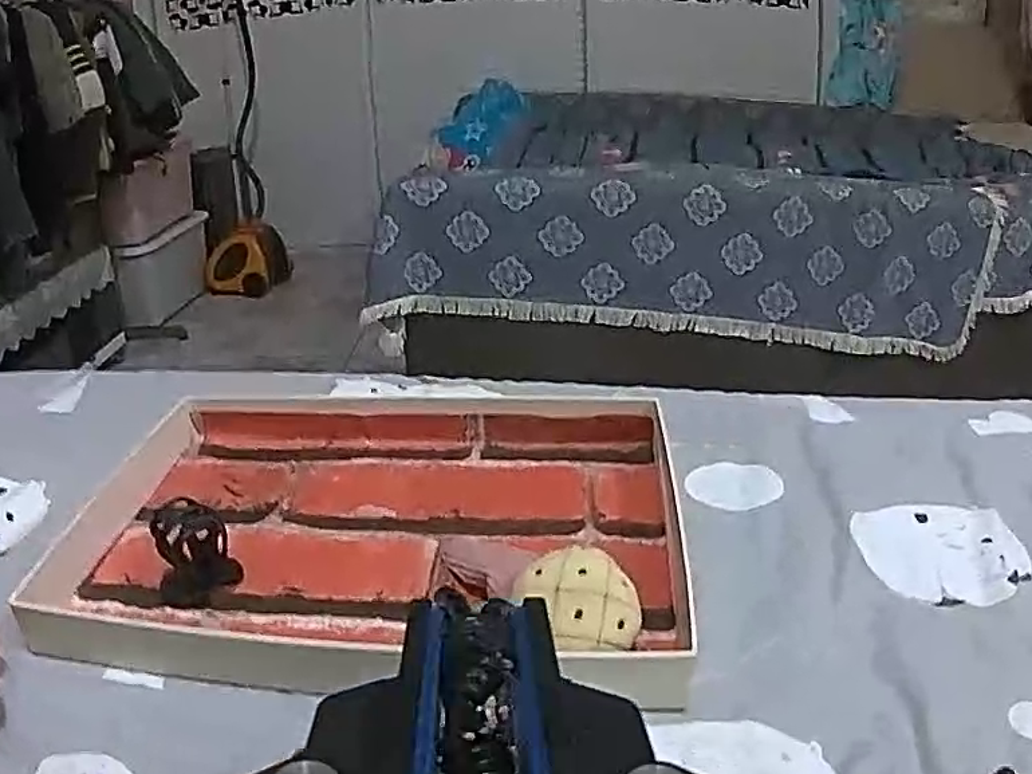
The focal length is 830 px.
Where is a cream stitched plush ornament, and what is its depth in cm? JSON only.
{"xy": [589, 594], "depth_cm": 35.0}
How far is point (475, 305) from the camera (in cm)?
163.6
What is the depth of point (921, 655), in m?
0.340
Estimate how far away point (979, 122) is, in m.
2.833
